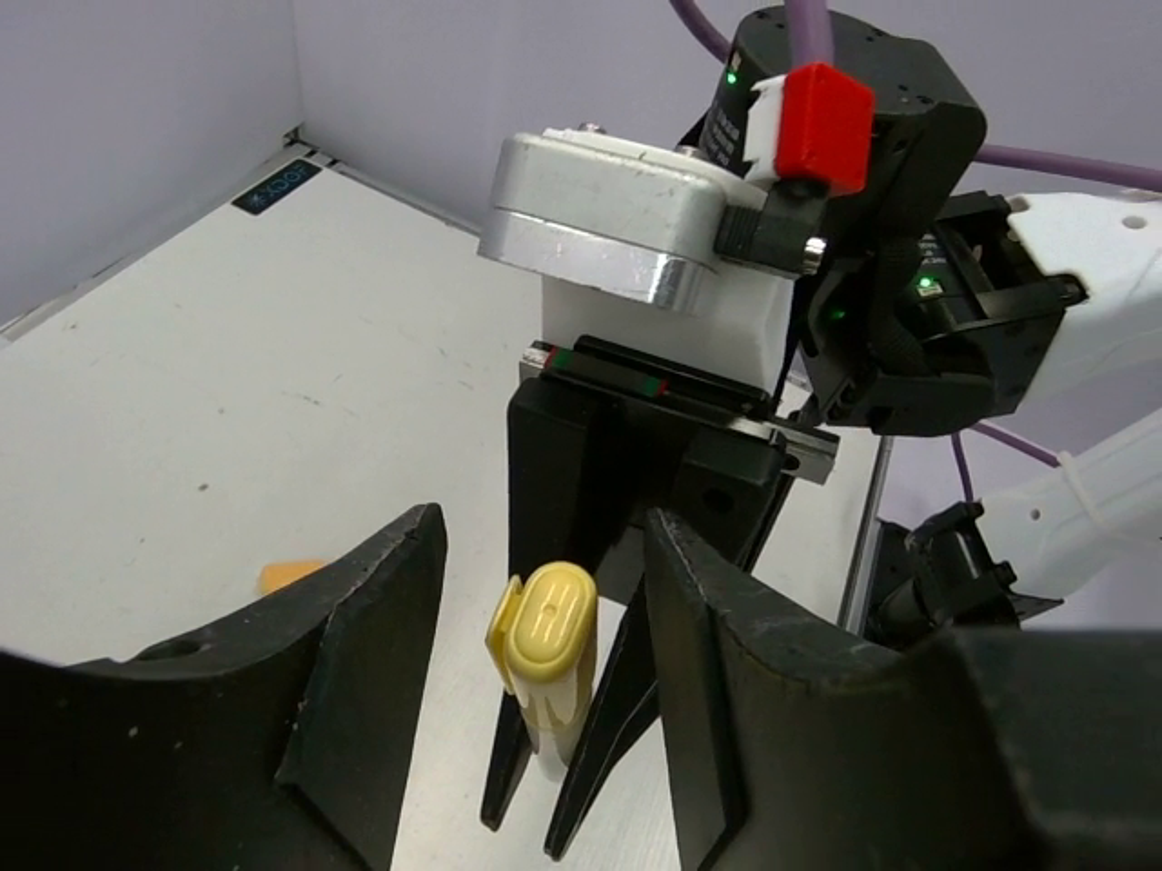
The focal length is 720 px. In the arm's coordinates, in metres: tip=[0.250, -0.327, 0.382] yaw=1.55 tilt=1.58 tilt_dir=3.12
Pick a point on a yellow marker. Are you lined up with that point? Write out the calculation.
Yellow marker: pixel (541, 630)
Spot straight below the gripper: (443, 850)
Gap right in the image ~ 0.000 m
Gap up in the image ~ -0.026 m, after correcting for the viewing angle (in raw pixels, the point is above the landing spot)
Image right, in the arm's axes = (cos(yaw), sin(yaw)) = (cos(1.55), sin(1.55)) = (0.021, 1.000)
Image up, in the arm's axes = (-sin(yaw), cos(yaw)) = (-1.000, 0.021)
Move = gap right * image right + gap up * image up = 0.000 * (0.021, 1.000) + (-0.026) * (-1.000, 0.021) = (0.026, -0.001) m
Goal = tip + move = (0.250, -0.327) + (0.026, -0.001) = (0.276, -0.328) m
Distance to move = sqrt(0.026**2 + (-0.001)**2) = 0.026 m
Lined up (within 0.02 m)? 0.026 >= 0.02, so no
